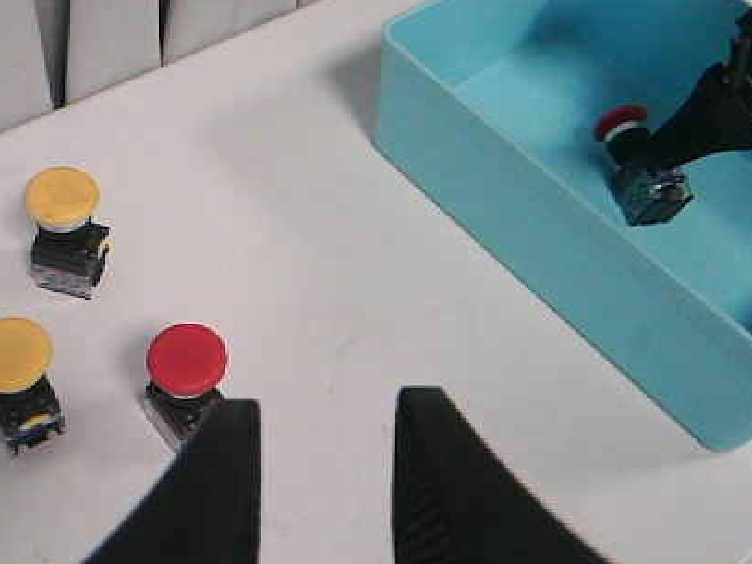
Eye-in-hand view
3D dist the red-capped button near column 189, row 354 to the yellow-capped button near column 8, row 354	83 mm.
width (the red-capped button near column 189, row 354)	38 mm.
